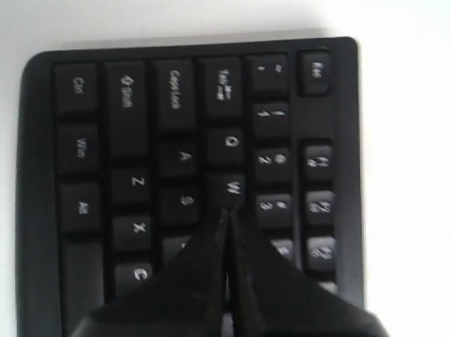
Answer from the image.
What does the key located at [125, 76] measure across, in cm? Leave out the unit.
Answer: 1.6
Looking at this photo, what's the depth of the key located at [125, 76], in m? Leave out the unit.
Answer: 0.138
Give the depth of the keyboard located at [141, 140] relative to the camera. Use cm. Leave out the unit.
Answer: 13.8
